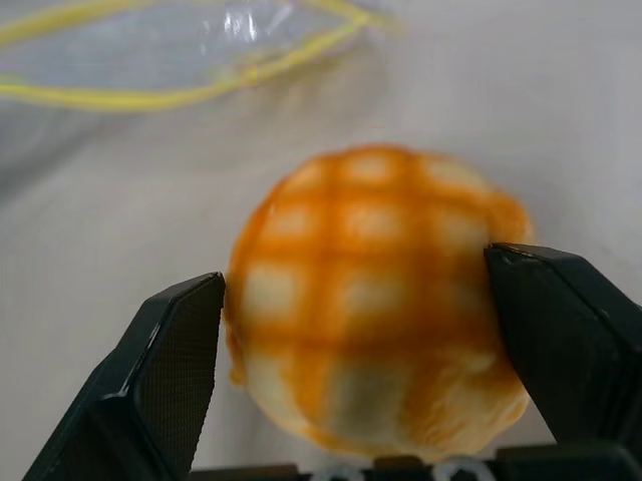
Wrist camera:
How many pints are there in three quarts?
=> There are six pints in three quarts.
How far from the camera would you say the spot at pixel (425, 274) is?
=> 8.1 cm, roughly.
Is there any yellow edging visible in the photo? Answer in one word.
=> Yes
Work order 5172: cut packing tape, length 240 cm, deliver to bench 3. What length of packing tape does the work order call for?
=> 240 cm
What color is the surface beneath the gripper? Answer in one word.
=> White
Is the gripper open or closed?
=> Open, around a round object
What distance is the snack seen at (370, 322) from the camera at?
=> Depth: 7.7 cm.
